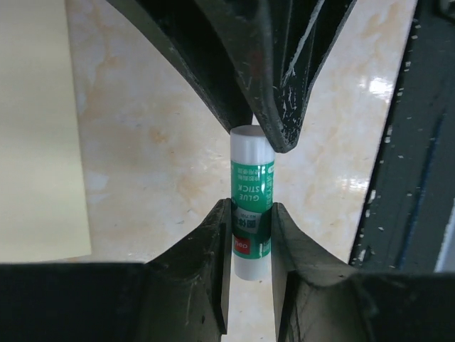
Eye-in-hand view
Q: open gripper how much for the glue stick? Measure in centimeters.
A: 1.8cm.
